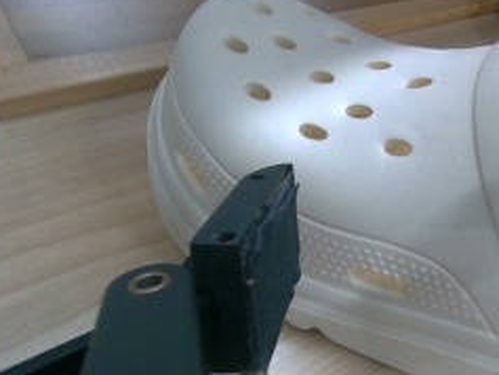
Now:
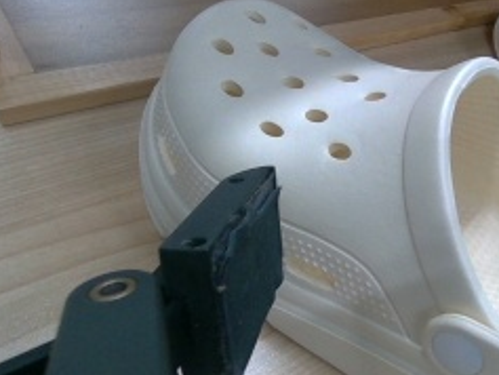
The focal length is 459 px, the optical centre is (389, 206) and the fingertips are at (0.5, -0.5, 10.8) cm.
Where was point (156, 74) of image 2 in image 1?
[161, 64]
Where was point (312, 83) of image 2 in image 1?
[342, 75]
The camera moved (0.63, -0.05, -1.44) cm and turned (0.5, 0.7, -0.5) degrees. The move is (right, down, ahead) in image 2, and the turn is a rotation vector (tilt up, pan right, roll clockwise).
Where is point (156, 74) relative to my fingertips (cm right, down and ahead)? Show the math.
Match in image 1: (161, 64)
Lens distortion: small
Without the rotation = (161, 64) rotated by (-0.5, -0.7, 0.5) degrees = (156, 66)
Shift in y = 66 - 74 = -8 px, too small to triangulate
Depth by eye ~ 23.4 cm
Right of the camera = (x - centre x) * depth / focal length = (156 - 389) * 23.4 / 459 = -11.9 cm
Down from the camera = (y - centre y) * depth / focal length = (74 - 206) * 23.4 / 459 = -6.7 cm
Offset = (right, down, depth) - fingertips = (-11.9, -6.7, 23.4) - (0.5, -0.5, 10.8) = (-12.4, -6.2, 12.6) cm
Between the fingers? no
